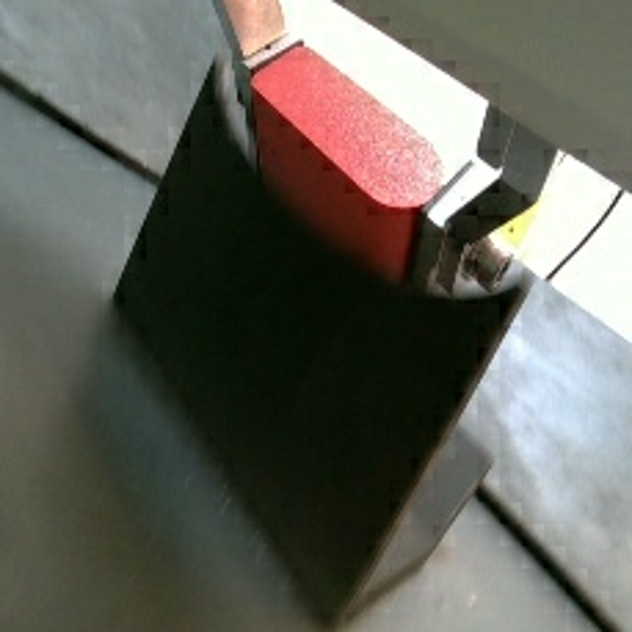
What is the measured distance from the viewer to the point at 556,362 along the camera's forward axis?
35.7cm

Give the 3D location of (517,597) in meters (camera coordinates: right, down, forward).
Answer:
(0.096, 0.100, 0.202)

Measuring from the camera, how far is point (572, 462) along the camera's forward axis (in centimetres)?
30.5

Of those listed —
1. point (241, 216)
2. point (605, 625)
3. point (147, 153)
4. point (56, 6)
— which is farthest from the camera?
point (147, 153)

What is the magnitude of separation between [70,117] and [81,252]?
19.3cm

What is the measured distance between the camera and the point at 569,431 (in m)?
0.319

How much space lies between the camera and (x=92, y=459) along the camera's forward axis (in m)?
0.093

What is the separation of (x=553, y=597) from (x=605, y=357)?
19.2cm

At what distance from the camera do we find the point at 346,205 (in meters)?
0.153

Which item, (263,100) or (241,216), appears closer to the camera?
(241,216)

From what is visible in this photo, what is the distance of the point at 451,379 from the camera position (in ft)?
0.313

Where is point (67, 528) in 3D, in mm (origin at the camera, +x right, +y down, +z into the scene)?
(-45, 29, 76)

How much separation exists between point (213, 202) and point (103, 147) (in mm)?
252

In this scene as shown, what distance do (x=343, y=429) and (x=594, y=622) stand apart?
0.797 feet

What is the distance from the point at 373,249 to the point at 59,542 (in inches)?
4.01

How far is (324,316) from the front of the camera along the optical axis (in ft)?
0.374

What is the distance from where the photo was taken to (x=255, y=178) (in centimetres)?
13.3

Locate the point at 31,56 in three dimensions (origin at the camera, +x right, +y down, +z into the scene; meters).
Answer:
(-0.196, -0.134, 0.298)

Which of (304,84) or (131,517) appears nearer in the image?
(131,517)

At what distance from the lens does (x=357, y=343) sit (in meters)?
0.108

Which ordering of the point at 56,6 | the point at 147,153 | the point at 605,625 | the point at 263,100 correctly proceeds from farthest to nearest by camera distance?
1. the point at 147,153
2. the point at 56,6
3. the point at 605,625
4. the point at 263,100

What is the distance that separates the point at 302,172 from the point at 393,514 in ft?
0.340

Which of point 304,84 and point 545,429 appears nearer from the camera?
point 304,84
